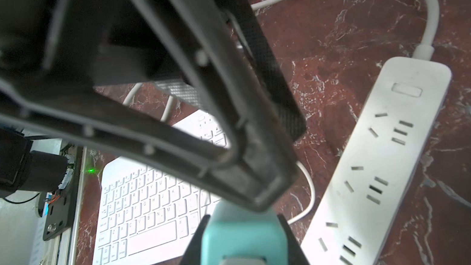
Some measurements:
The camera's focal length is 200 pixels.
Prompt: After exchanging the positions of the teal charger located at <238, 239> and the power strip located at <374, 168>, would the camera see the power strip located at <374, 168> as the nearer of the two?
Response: yes

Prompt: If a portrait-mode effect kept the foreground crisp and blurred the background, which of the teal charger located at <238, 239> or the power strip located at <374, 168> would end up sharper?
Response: the teal charger

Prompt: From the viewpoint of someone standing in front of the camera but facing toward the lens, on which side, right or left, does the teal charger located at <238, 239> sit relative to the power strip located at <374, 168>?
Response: right

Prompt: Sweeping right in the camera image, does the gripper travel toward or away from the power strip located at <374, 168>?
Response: toward

